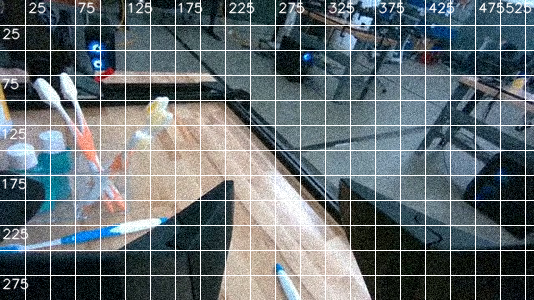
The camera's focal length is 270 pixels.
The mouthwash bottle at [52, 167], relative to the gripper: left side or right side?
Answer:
Confirmed: left.
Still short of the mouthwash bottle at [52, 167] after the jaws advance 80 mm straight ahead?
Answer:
Yes
